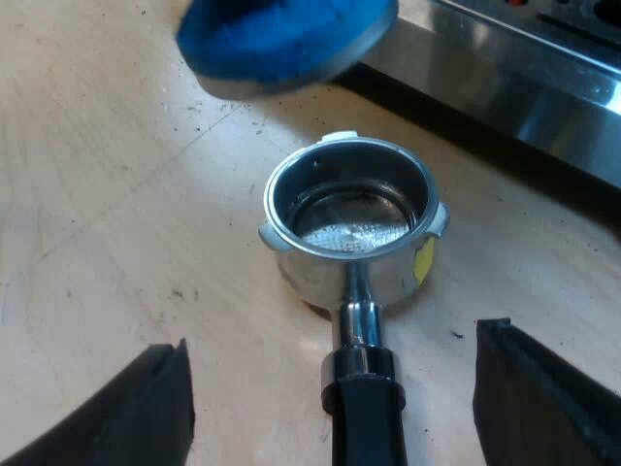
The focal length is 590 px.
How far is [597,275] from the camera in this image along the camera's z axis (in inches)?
9.04

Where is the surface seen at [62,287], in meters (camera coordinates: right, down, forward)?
(-0.099, 0.017, 0.230)

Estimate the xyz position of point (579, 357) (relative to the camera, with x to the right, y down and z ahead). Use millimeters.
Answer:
(91, 40, 209)

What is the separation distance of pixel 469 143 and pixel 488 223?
4.7 centimetres

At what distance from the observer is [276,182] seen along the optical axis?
208mm

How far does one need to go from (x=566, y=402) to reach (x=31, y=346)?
0.19 meters

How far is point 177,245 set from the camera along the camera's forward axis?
0.793 ft

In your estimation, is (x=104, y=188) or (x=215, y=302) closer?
(x=215, y=302)

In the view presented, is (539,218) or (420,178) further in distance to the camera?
(539,218)

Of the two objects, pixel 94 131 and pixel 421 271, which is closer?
pixel 421 271

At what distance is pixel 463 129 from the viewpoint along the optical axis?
0.914ft

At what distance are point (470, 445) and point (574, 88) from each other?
0.431 feet

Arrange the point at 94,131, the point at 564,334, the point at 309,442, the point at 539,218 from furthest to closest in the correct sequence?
the point at 94,131, the point at 539,218, the point at 564,334, the point at 309,442

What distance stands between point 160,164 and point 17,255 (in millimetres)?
70

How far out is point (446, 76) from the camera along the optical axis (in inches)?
9.74

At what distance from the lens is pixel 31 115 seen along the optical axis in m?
0.29

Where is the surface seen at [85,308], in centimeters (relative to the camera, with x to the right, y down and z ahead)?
(-8.8, 2.4, 22.5)

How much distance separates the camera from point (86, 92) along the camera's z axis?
0.30 meters

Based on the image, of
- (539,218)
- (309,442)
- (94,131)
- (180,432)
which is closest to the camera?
(180,432)

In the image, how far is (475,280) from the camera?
0.751 ft

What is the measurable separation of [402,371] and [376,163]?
7.6 cm

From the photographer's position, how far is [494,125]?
24.5cm

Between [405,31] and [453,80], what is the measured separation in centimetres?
2.9
